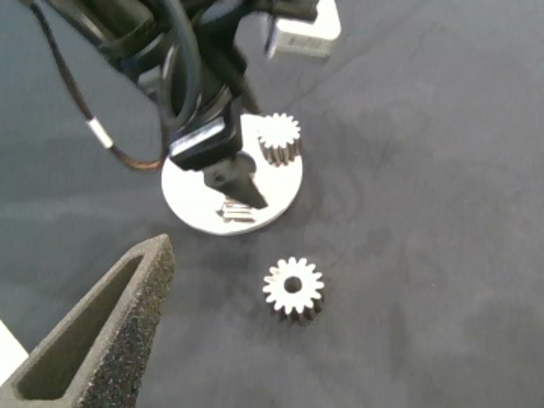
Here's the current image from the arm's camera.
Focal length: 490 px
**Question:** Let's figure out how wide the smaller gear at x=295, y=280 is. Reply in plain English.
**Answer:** It measures about 4.9 cm.

